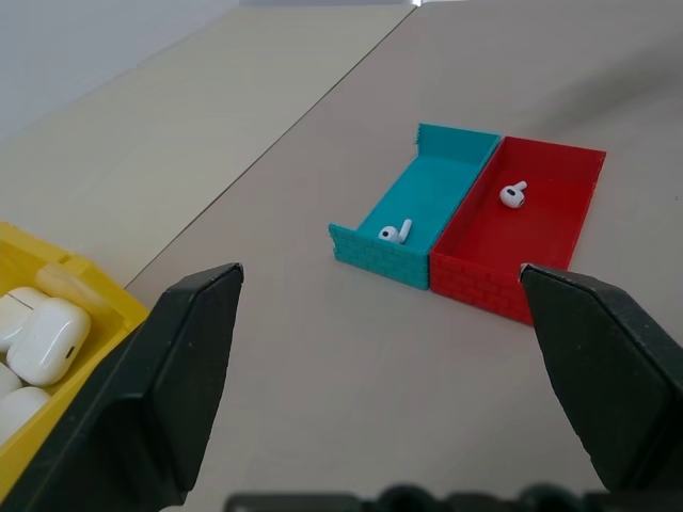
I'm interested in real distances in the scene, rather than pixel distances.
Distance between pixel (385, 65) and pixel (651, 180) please approx 0.340 metres
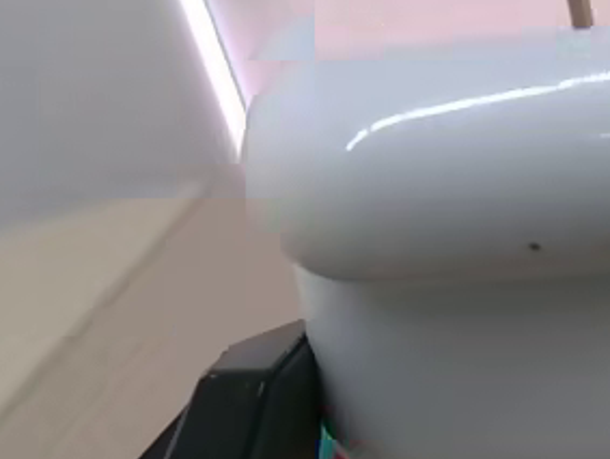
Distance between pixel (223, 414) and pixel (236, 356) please approx 0.012 metres
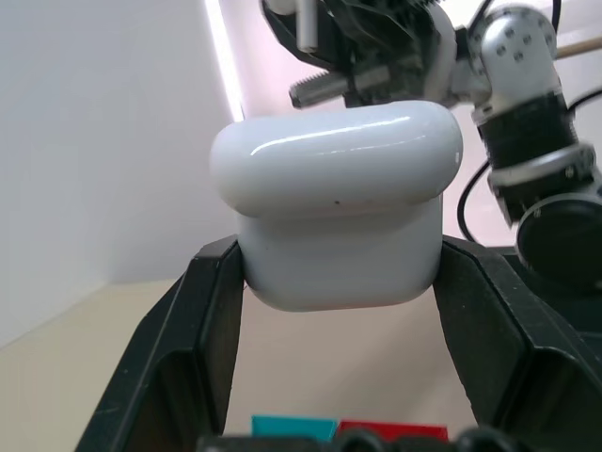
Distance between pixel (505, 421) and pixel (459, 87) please approx 0.248 metres
